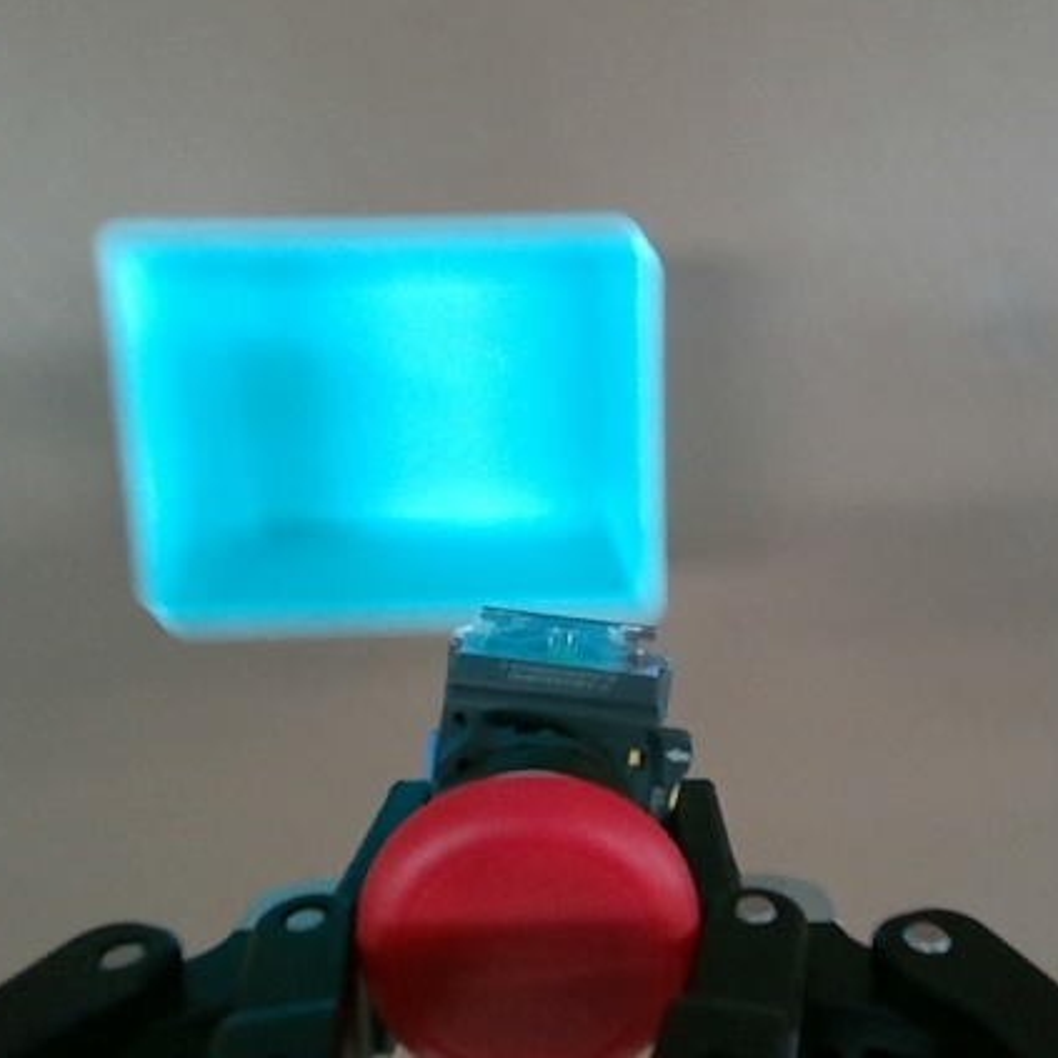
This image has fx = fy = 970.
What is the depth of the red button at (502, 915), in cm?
11.0
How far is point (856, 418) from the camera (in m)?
0.340
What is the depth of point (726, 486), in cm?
34.3
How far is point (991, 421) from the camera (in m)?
0.342
